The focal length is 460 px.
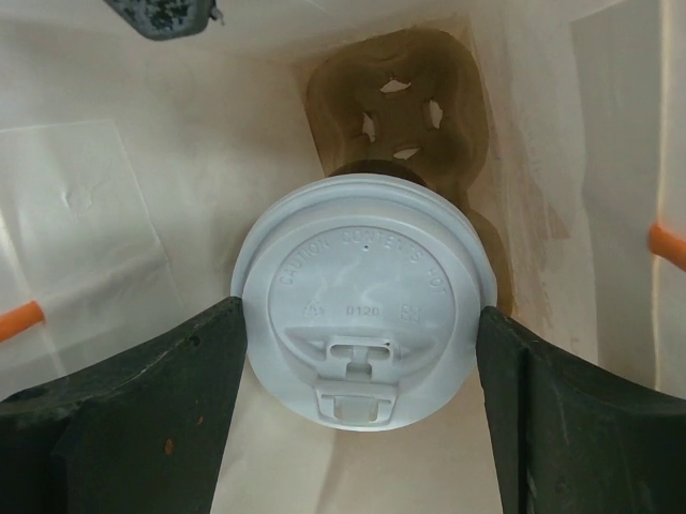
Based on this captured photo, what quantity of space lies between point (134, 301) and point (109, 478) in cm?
5.9

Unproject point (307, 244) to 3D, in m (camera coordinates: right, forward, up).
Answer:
(-0.010, 0.136, 0.004)

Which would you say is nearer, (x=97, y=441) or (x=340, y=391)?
(x=97, y=441)

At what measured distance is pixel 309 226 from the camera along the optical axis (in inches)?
5.20

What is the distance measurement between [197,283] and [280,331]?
31 mm

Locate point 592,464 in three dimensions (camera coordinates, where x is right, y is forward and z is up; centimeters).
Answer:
(3.6, 6.3, -3.0)

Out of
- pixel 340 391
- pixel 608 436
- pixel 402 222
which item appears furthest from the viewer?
pixel 340 391

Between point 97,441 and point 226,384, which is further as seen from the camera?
point 226,384

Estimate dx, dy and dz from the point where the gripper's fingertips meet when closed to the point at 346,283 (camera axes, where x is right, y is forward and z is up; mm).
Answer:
(-5, -9, 9)

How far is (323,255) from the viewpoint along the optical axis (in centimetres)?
13.7

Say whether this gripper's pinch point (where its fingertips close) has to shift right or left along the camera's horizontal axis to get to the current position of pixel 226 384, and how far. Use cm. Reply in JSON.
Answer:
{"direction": "left", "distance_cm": 3.8}

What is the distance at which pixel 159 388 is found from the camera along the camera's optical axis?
0.093 metres

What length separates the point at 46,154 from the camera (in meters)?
0.112

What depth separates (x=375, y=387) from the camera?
15.1cm

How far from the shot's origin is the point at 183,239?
14.6cm

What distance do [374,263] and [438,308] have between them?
0.024 m

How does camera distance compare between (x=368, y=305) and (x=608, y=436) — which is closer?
(x=608, y=436)

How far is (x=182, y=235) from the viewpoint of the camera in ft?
0.478

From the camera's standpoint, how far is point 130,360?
9.8cm

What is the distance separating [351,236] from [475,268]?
0.039 m

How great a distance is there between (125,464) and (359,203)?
83 millimetres

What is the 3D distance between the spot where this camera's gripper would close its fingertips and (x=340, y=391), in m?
0.028

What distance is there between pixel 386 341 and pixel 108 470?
86 mm

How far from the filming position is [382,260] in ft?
0.446

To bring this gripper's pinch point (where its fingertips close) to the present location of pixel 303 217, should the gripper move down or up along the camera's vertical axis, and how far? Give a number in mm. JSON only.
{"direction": "up", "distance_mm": 28}

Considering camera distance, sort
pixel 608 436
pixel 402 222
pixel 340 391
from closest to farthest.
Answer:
pixel 608 436 < pixel 402 222 < pixel 340 391

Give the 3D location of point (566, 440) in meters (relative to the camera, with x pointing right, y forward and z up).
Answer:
(0.036, 0.072, -0.030)
